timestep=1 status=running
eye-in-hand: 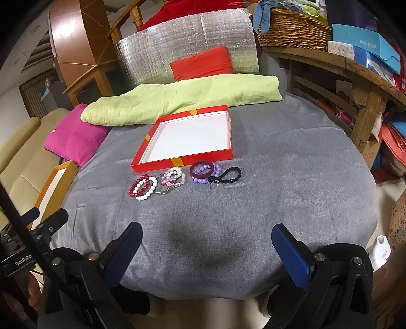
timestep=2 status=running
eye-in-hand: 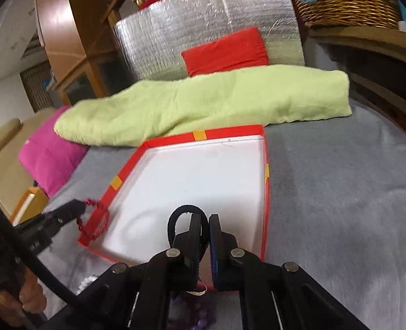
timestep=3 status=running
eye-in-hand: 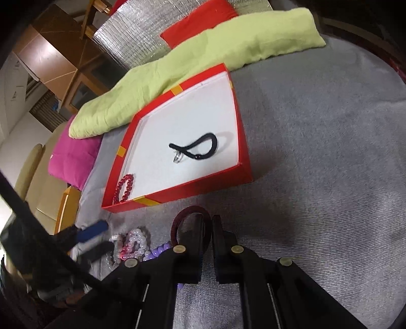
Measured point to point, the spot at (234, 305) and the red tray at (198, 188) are five inches apart.
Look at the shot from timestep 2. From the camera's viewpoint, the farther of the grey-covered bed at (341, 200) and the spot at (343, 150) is the spot at (343, 150).
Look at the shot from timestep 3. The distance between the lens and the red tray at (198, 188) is six inches.
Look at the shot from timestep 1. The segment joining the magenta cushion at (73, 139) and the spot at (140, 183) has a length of twenty-one inches.
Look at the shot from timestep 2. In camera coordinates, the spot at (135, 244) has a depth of eight inches.
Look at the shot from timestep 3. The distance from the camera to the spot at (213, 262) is five inches.
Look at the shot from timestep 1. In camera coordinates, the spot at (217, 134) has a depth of seventeen inches.
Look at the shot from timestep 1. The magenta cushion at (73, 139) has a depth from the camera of twenty-one inches.
